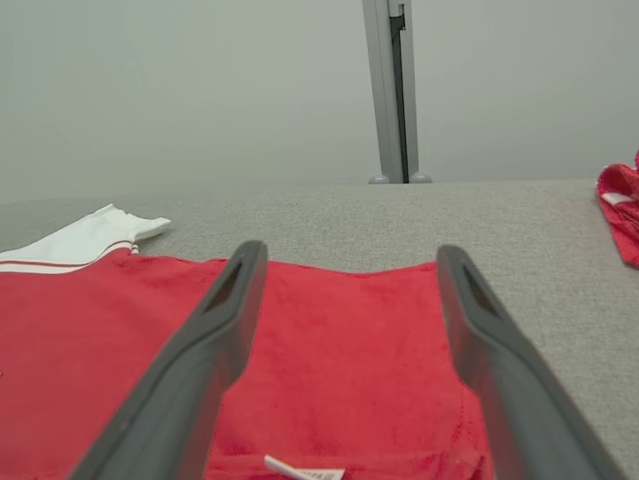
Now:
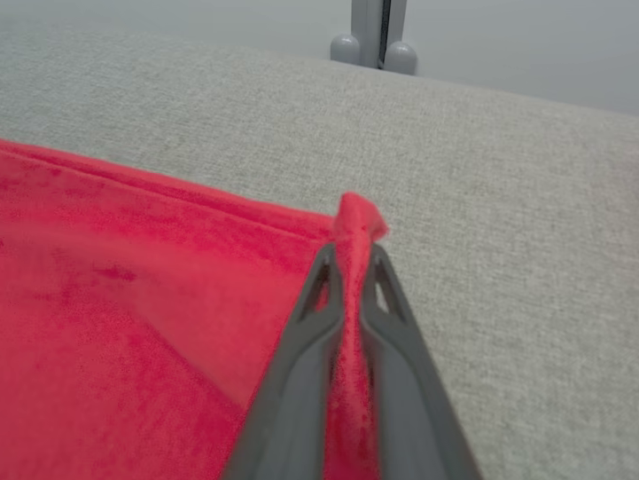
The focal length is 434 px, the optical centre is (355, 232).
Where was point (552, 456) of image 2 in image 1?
[563, 306]
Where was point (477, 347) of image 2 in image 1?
[516, 277]
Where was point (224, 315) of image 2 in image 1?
[394, 278]
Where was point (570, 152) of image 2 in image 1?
[544, 198]
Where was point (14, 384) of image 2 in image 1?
[310, 317]
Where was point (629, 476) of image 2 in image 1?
[602, 308]
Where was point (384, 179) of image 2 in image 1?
[445, 225]
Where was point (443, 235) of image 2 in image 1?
[485, 241]
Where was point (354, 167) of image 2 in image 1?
[427, 223]
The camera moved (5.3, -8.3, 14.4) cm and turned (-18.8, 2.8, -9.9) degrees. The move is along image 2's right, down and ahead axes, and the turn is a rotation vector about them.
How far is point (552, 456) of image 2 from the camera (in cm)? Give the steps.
Match in image 1: (563, 306)
Lens distortion: small
Corrected for the turn = (563, 306) rotated by (18.8, -2.8, 9.9) degrees = (532, 195)
Shift in y = 195 - 456 = -261 px
Pixels from centre = 195 - 232 = -37 px
Depth = (focal length × move down - pixels from centre × move ahead) / shift = (434 × (-8.3) - (-37) × 14.4) / (-261) = (-3602.2 - (-532.8)) / (-261) = -3069.4 / (-261) = 11.8 cm
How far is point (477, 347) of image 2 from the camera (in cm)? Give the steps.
Match in image 1: (516, 277)
Lens distortion: small
Corrected for the turn = (516, 277) rotated by (18.8, -2.8, 9.9) degrees = (496, 159)
Shift in y = 159 - 347 = -188 px
Pixels from centre = 159 - 232 = -73 px
Depth = (focal length × move down - pixels from centre × move ahead) / shift = (434 × (-8.3) - (-73) × 14.4) / (-188) = (-3602.2 - (-1051.2)) / (-188) = -2551 / (-188) = 13.6 cm
